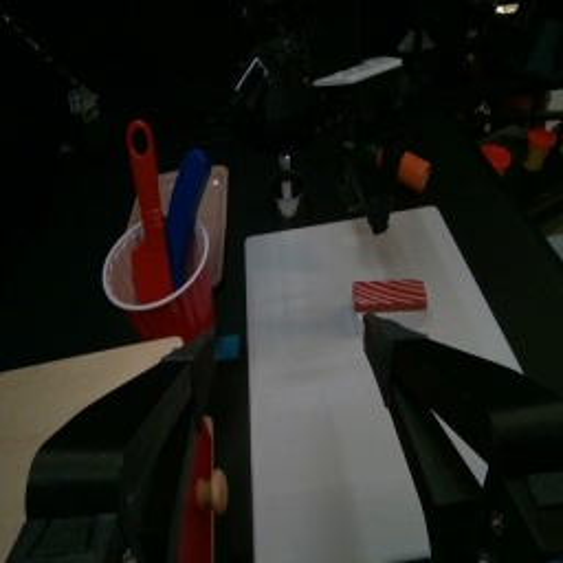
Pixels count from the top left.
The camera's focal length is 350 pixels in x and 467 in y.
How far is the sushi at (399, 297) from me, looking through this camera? Approximately 36.4cm.
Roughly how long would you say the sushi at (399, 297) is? Approximately 7.5cm.
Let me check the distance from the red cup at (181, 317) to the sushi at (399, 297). Approximately 22.2cm.
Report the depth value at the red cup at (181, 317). Approximately 31.7cm.
